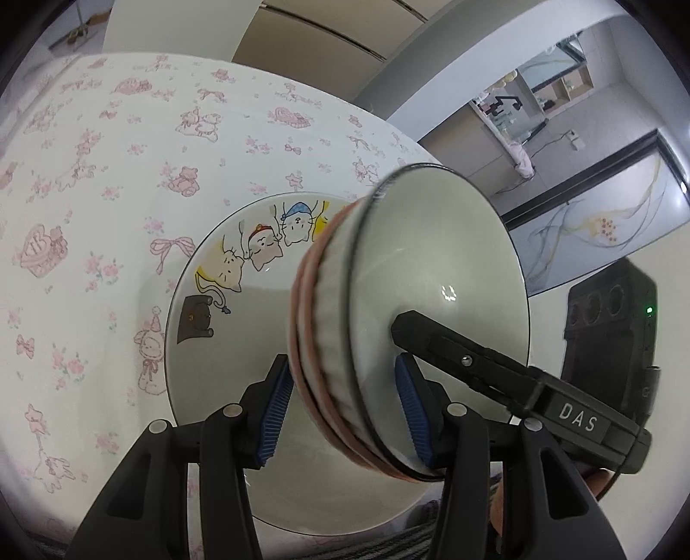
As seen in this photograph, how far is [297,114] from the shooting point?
0.902 feet

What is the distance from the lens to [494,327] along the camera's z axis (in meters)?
0.143

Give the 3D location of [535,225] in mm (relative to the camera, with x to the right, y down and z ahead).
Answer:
(1453, -505, 1591)

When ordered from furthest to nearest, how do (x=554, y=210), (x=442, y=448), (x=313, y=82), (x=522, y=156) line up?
(x=554, y=210) → (x=522, y=156) → (x=313, y=82) → (x=442, y=448)

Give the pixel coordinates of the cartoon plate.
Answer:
(228, 310)

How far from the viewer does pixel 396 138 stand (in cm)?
40.7

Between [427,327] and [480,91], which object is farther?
[480,91]

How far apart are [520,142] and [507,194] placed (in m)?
0.463

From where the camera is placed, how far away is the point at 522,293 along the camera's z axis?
5.51 inches

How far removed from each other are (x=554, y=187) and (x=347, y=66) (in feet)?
5.445

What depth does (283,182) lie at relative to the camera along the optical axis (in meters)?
0.226

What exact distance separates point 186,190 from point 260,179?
6.8 centimetres

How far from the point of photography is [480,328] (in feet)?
0.475

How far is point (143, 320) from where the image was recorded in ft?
0.412

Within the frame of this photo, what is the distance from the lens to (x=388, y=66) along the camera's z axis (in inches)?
43.25

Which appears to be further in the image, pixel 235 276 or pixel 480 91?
pixel 480 91

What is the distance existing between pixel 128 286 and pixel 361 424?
0.155 metres

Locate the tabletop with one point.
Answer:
(86,172)

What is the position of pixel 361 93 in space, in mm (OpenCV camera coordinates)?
(102, -1222, 1298)
